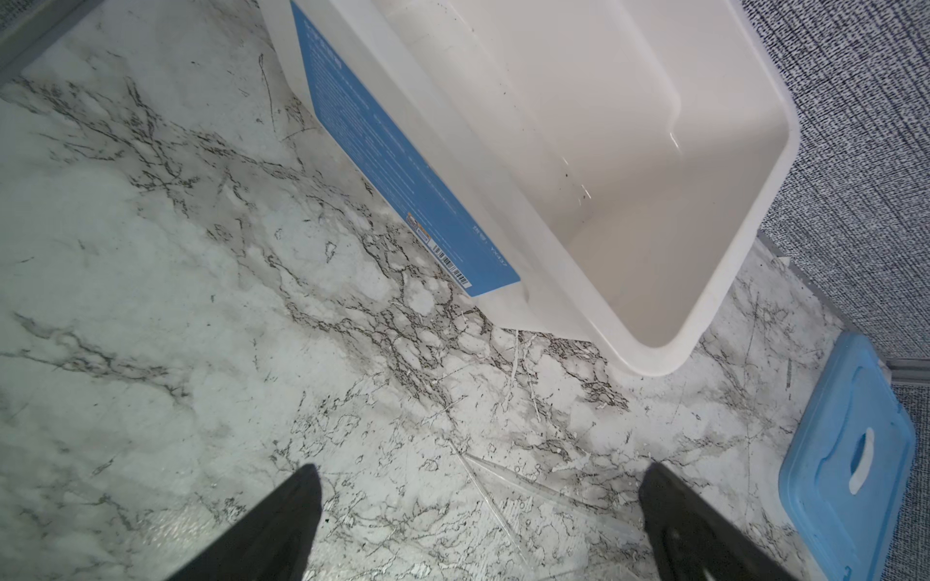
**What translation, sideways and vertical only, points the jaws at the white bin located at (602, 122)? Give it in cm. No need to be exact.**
Right 12 centimeters, up 9 centimeters

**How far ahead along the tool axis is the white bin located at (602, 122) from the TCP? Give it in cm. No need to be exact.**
28 centimeters

